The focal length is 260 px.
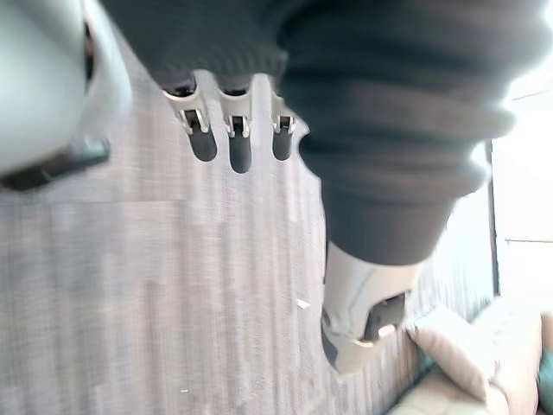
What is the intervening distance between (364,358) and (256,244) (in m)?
0.699

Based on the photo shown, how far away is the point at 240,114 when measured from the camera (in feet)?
0.506

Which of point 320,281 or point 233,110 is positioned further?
point 320,281

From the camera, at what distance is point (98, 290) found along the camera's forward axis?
538mm

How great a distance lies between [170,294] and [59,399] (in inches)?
10.42

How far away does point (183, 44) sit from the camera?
6.9 centimetres

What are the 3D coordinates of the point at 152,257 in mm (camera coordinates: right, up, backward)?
(-301, -98, -602)

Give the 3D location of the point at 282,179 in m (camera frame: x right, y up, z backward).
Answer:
(-0.006, 0.113, -0.841)

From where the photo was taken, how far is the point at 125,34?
0.068 meters

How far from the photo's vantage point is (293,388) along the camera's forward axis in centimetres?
87.6

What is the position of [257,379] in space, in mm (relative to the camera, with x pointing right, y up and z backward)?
(-78, -496, -788)

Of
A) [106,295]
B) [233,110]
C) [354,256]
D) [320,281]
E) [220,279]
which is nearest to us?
[354,256]

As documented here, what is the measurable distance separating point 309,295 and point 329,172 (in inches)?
35.96

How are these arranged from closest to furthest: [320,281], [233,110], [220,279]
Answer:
[233,110]
[220,279]
[320,281]

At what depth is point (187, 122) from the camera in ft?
0.475

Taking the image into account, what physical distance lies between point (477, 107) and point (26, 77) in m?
0.226

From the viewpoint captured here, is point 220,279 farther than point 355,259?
Yes

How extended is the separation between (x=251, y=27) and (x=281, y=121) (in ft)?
0.297

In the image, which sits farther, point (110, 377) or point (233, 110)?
point (110, 377)

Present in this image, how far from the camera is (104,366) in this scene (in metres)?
0.543

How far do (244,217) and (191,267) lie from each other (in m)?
0.197

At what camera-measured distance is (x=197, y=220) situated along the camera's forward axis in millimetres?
666

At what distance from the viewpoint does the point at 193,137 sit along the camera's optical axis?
0.157 metres
